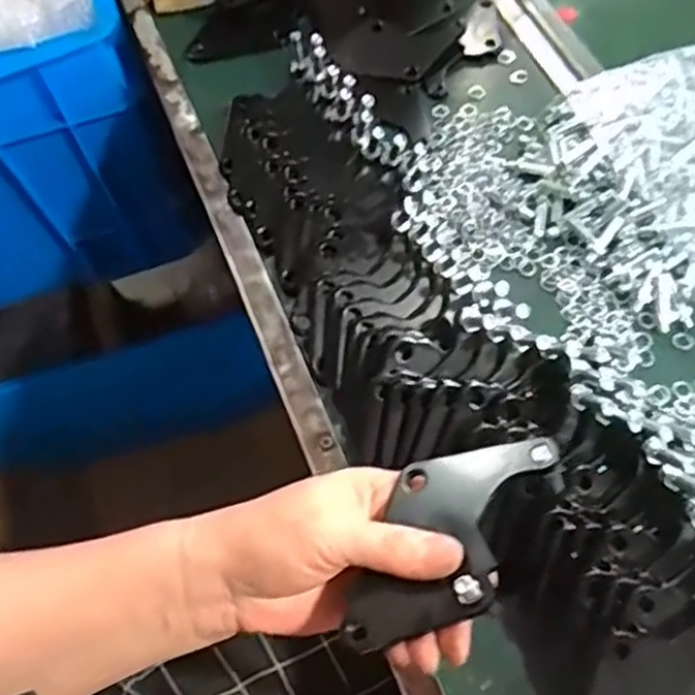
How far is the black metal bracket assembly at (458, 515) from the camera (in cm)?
31.8
